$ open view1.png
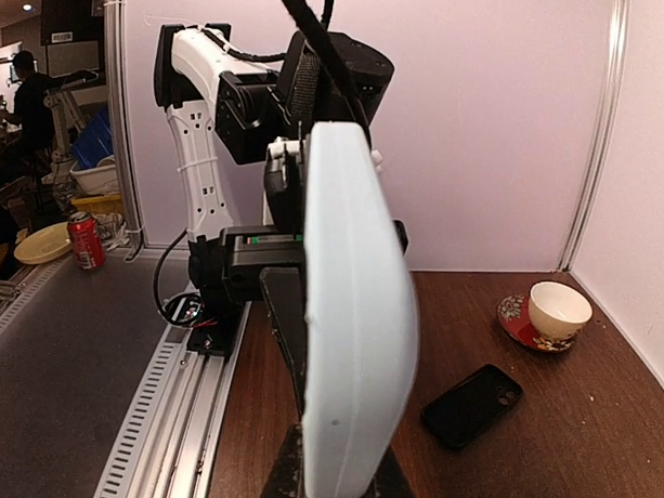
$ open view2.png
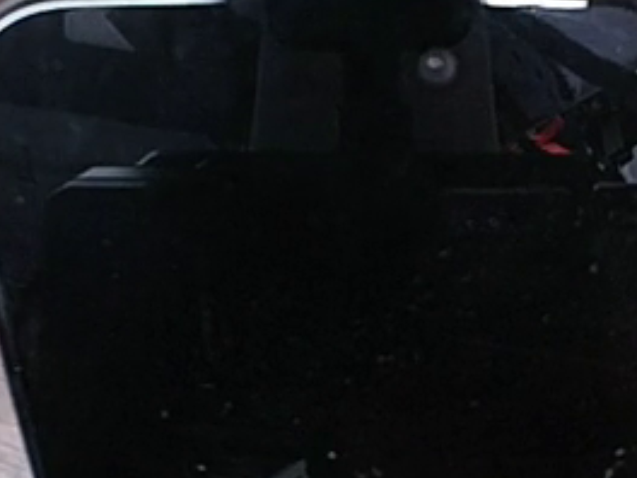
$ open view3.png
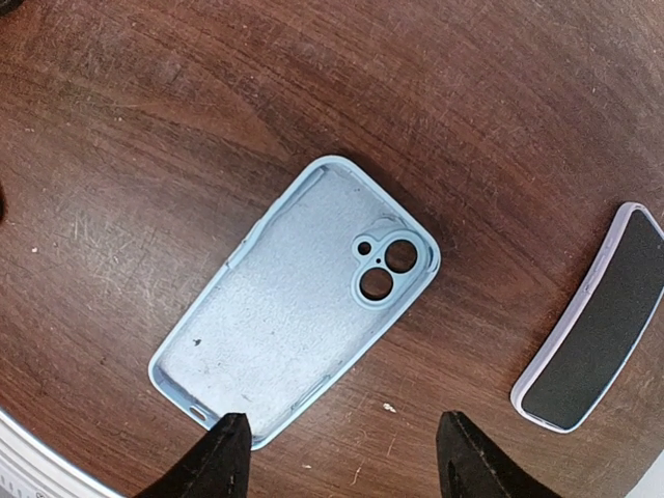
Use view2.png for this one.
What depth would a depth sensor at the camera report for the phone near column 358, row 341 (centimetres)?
8.0 cm.

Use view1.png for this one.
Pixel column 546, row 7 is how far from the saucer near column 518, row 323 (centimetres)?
61.1 cm.

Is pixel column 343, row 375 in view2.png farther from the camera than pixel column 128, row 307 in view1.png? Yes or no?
No.

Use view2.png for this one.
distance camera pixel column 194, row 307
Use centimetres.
7.9 cm.

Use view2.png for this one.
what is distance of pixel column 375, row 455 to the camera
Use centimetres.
8.4 cm.

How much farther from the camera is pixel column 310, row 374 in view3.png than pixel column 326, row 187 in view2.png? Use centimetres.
9.5 cm.

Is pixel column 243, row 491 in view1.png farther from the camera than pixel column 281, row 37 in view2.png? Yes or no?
Yes.

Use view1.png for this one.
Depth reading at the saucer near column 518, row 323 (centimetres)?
57.7 cm.

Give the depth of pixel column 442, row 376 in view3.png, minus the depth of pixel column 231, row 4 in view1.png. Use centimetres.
-35.5 cm.

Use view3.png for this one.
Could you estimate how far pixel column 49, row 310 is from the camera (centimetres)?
15.7 cm.

